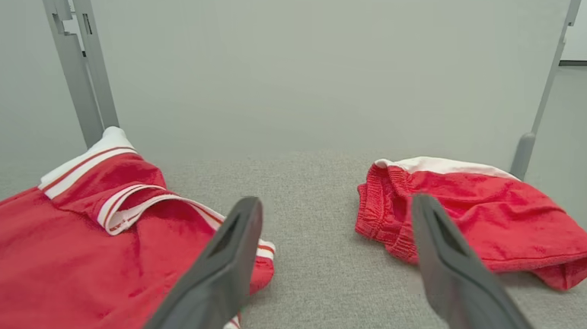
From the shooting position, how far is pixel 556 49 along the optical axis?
0.800 m

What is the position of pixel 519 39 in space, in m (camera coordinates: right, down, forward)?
(0.492, -0.274, 0.787)

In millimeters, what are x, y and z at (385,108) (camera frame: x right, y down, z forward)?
(206, -125, 833)

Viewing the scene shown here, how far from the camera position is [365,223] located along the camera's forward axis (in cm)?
30.8

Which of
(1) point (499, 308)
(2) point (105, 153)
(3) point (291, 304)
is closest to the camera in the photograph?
(1) point (499, 308)

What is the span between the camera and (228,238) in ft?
0.301

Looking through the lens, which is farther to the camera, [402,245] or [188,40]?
[188,40]

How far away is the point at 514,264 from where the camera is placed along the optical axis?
0.264 metres

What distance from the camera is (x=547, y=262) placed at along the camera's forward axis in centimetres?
26.1

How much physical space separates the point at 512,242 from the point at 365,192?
0.131 m

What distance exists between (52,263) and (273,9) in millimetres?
591

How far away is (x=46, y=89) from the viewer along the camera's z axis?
0.752 metres

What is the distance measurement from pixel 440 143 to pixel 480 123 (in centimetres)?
10.5

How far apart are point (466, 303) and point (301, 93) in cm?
75.0

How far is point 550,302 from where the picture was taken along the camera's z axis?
262mm

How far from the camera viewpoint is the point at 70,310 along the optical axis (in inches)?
9.72

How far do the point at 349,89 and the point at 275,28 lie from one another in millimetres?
197

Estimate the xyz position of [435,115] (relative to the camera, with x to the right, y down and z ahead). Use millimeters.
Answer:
(327, -113, 850)

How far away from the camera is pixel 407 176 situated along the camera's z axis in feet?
1.148

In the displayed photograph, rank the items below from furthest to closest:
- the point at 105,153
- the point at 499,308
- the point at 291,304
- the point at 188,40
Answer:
the point at 188,40 → the point at 105,153 → the point at 291,304 → the point at 499,308

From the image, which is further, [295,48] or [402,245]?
[295,48]

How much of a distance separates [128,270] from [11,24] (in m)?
0.654

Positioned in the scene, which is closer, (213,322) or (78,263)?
(213,322)
